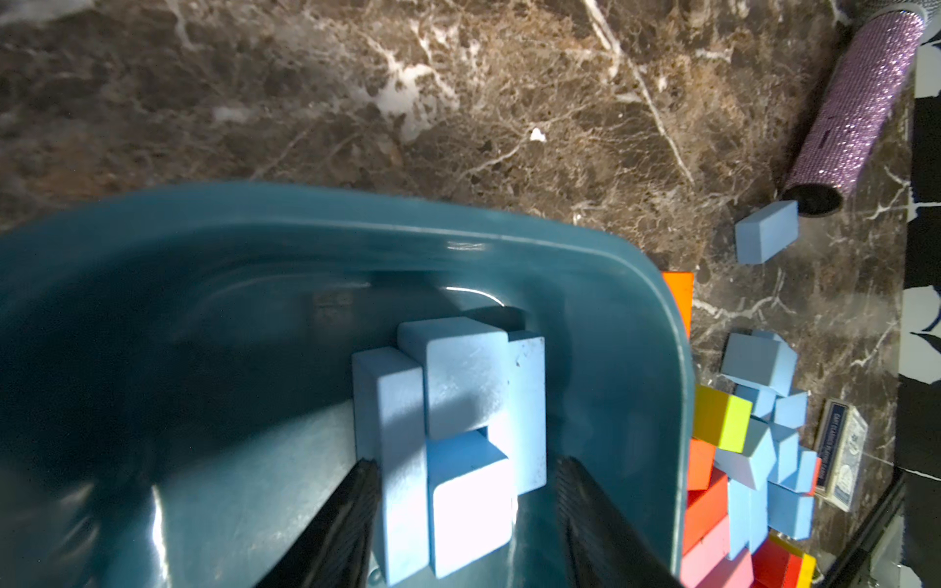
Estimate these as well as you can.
> If the picture were reflected across its vertical centre line, is the blue brick at 472,491 then to the left or right of the narrow light blue block at 766,231?
right
> Which side of the small matte sky-blue cube at 759,362, left or right, should a spoon go if it must sit between the small matte sky-blue cube at 759,362 and the blue brick at 472,491 in the picture?
left
> Reading the photo as a north-up map, which of the blue brick at 472,491 or the narrow light blue block at 766,231 would you reach first when walking in from its southern edge?
the blue brick
